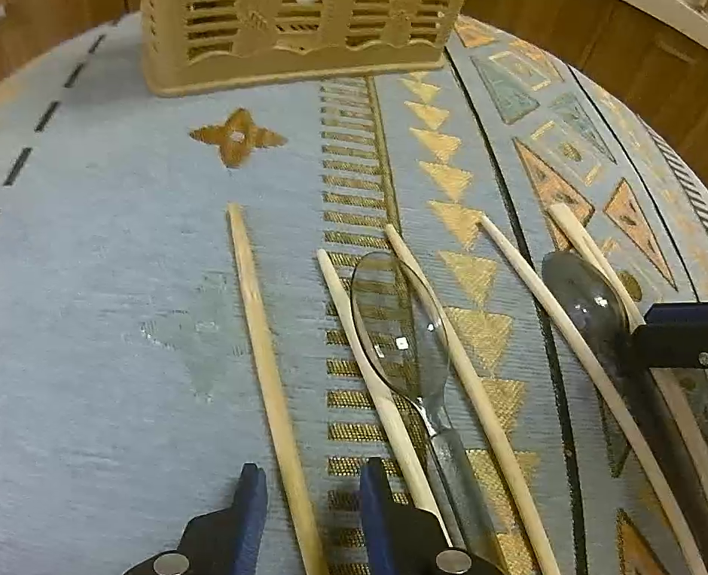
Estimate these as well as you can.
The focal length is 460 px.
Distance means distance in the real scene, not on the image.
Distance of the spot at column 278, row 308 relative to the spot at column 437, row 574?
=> 10.7 centimeters
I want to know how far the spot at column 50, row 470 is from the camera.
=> 10.9 centimeters
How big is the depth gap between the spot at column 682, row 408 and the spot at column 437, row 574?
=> 10.4 centimeters
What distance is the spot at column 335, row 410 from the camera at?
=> 14.0 centimeters
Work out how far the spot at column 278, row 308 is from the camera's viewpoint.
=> 15.7 centimeters
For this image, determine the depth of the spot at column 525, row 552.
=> 12.6 centimeters
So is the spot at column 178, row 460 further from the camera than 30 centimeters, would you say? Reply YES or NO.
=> NO
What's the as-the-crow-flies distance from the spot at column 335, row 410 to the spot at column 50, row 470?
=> 9.2 centimeters
